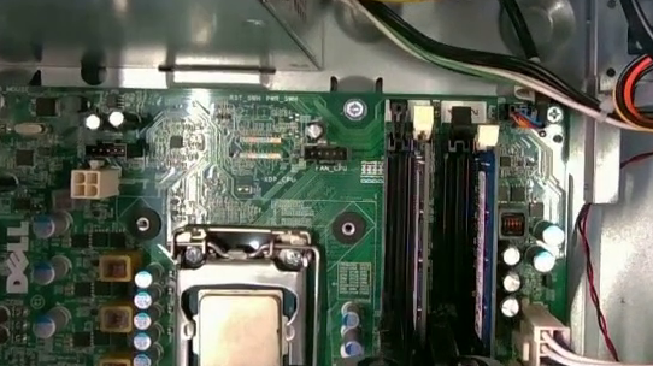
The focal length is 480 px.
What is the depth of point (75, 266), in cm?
17.4
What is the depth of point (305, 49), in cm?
14.3
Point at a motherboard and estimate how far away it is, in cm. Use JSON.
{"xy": [200, 240], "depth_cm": 17.1}
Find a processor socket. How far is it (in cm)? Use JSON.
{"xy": [237, 344], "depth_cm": 16.9}
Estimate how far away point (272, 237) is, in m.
0.171
